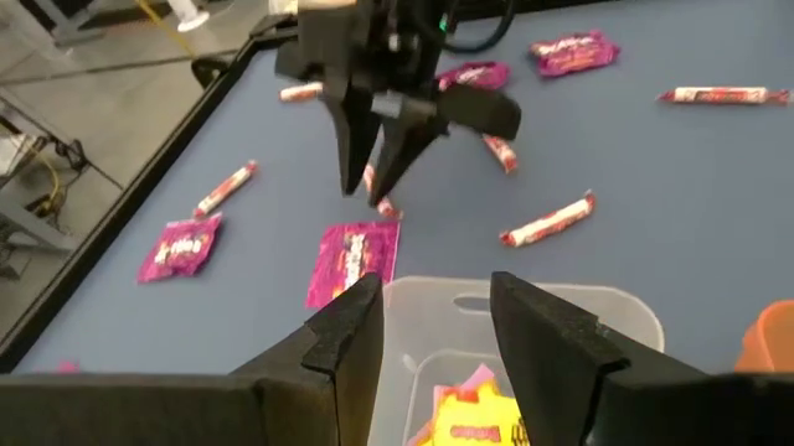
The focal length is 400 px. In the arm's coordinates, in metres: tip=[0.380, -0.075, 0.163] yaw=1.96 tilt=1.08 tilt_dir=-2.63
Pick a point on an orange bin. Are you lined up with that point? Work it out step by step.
Orange bin: at (767, 353)
Where the gripper would land if lowered straight down: (475, 422)
Error right in the image ≈ 0.127 m
Error up in the image ≈ 0.013 m
Image right, in the arm's axes = (cos(yaw), sin(yaw)) = (cos(1.96), sin(1.96)) = (-0.379, 0.925)
Image up, in the arm's axes = (-sin(yaw), cos(yaw)) = (-0.925, -0.379)
Move = error right × image right + error up × image up = 0.127 × (-0.379, 0.925) + 0.013 × (-0.925, -0.379) = (-0.060, 0.113) m
New position = tip + move = (0.380, -0.075) + (-0.060, 0.113) = (0.320, 0.038) m
Length of the move = √((-0.060)² + 0.113²) = 0.128 m
Lined up (within 0.02 m)? 0.128 ≥ 0.02, so no
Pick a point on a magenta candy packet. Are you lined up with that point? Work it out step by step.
Magenta candy packet: at (579, 51)
Where the gripper would land if lowered straight down: (475, 422)
Error right in the image ≈ 0.155 m
Error up in the image ≈ 0.364 m
Image right, in the arm's axes = (cos(yaw), sin(yaw)) = (cos(1.96), sin(1.96)) = (-0.379, 0.925)
Image up, in the arm's axes = (-sin(yaw), cos(yaw)) = (-0.925, -0.379)
Move = error right × image right + error up × image up = 0.155 × (-0.379, 0.925) + 0.364 × (-0.925, -0.379) = (-0.395, 0.005) m
New position = tip + move = (0.380, -0.075) + (-0.395, 0.005) = (-0.015, -0.070) m
Length of the move = √((-0.395)² + 0.005²) = 0.395 m
Lined up (within 0.02 m)? 0.395 ≥ 0.02, so no
